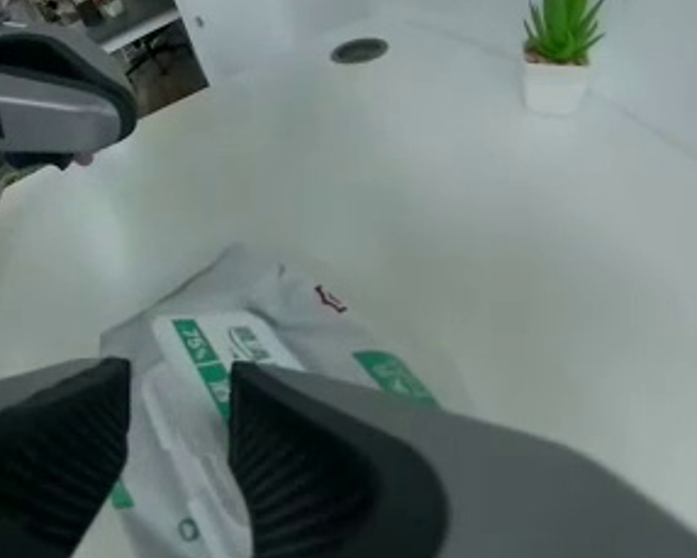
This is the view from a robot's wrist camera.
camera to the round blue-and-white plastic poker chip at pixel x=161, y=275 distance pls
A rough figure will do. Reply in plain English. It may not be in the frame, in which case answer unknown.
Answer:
unknown
Find the pack and give the pixel. It may not be in the frame, in which case answer unknown.
Answer:
x=298, y=322
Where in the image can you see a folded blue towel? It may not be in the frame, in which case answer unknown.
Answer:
unknown
